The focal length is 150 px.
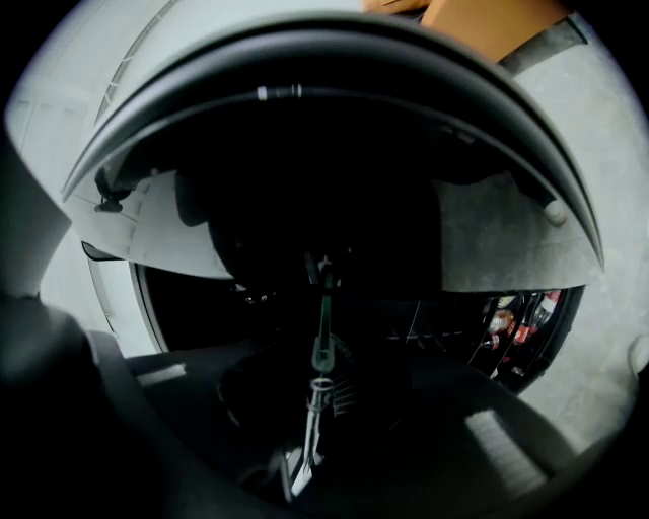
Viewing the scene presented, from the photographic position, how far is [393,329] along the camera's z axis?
0.422 m

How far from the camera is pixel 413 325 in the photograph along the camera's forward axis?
418 millimetres

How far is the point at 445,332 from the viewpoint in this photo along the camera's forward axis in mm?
411

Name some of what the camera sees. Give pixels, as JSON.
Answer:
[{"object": "shelf", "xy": [519, 340]}]

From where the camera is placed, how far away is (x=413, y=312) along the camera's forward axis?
1.368 feet
